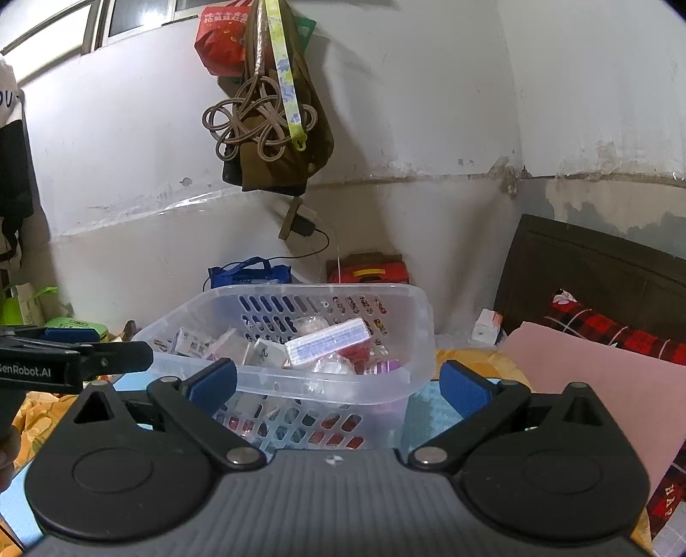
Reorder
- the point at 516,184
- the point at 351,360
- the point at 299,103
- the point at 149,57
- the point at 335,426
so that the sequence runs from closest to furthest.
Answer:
the point at 335,426
the point at 351,360
the point at 299,103
the point at 149,57
the point at 516,184

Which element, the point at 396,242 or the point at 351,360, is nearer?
the point at 351,360

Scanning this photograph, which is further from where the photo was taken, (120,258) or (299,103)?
(120,258)

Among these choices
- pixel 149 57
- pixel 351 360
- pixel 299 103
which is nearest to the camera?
pixel 351 360

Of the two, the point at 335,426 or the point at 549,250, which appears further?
the point at 549,250

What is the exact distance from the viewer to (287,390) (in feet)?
0.670

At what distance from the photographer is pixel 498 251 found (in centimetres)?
112.2

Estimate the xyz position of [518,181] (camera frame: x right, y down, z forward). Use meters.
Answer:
(0.688, -0.404, 1.050)

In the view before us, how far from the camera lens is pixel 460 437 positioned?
0.062m

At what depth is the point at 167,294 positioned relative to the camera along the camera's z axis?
97.3 centimetres

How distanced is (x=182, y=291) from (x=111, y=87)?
2.599 feet

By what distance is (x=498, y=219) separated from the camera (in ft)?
3.557

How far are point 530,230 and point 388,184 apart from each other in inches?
21.56

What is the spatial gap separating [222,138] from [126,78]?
554 mm

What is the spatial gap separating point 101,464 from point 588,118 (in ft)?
3.756

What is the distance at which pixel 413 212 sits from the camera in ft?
3.388

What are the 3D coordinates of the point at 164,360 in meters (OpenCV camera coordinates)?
(-0.151, 0.064, 0.239)

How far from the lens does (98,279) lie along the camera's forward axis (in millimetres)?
906

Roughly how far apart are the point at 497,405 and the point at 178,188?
103.7 centimetres

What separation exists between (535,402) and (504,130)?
48.55 inches

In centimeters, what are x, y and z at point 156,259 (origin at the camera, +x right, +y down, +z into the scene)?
(-60.8, -8.9, 93.1)

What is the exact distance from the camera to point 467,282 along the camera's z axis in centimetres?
114.3

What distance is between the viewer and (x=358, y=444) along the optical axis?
23.0cm
